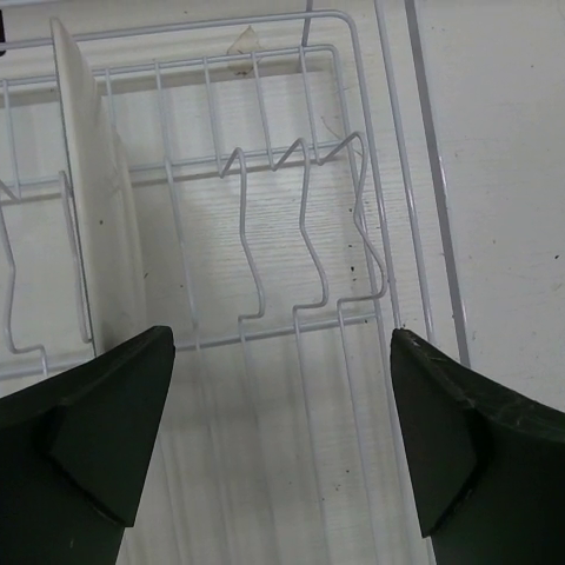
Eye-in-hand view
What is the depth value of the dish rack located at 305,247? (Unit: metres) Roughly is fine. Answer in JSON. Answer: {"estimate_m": 0.31}
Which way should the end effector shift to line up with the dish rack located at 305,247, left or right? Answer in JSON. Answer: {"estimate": "right"}
